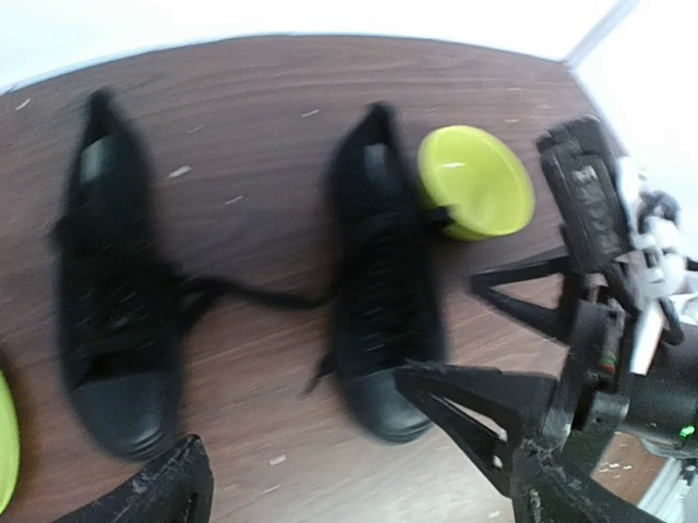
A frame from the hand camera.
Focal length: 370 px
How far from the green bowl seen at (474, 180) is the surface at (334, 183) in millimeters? Around 149 millimetres
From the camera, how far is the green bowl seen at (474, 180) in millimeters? Around 350 millimetres
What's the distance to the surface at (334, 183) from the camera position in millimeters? Around 294 millimetres
